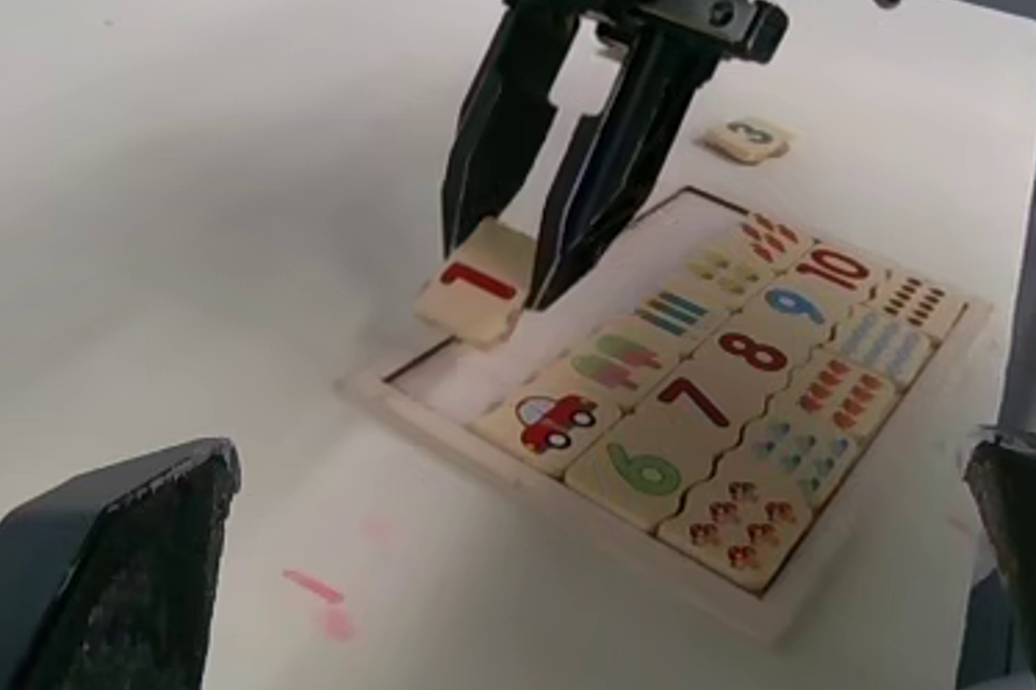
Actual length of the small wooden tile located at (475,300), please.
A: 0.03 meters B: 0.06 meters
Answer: A: 0.03 meters
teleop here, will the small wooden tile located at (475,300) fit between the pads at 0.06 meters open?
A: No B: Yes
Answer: B: Yes
